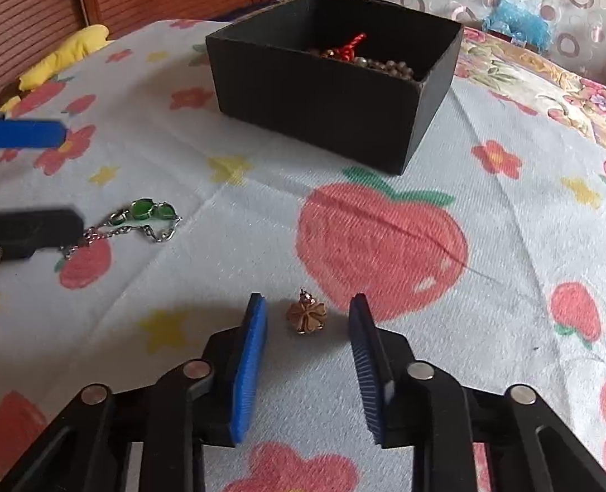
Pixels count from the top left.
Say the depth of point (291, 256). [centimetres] 14.6
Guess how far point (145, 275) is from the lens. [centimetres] 14.1
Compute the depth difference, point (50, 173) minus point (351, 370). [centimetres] 6.8
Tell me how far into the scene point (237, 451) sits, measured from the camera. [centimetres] 10.1
